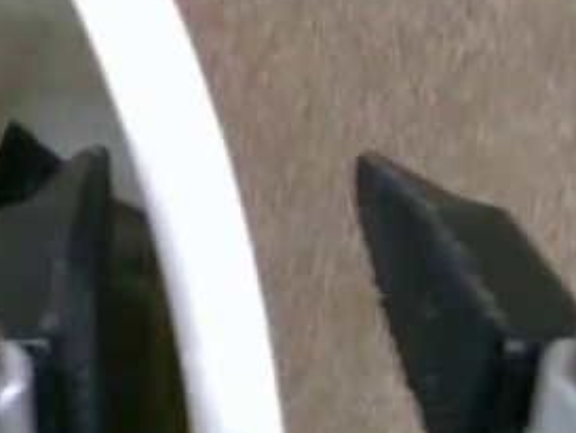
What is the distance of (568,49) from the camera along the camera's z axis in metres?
0.352

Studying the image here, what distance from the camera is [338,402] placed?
34.9cm

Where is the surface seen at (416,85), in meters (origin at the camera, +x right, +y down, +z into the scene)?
(0.060, -0.048, 0.352)

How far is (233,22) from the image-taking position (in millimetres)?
354

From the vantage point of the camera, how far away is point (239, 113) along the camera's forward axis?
1.159ft

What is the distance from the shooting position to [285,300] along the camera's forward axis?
35.0 centimetres

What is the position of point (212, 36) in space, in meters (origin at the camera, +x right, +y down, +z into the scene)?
(-0.040, -0.070, 0.353)

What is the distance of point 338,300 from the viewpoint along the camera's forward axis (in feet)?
1.148

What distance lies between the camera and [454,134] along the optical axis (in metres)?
0.351

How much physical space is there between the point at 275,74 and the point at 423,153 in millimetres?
77

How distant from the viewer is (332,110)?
1.157 ft

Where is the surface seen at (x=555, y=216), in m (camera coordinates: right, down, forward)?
(0.121, 0.000, 0.349)

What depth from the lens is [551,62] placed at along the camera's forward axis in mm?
352
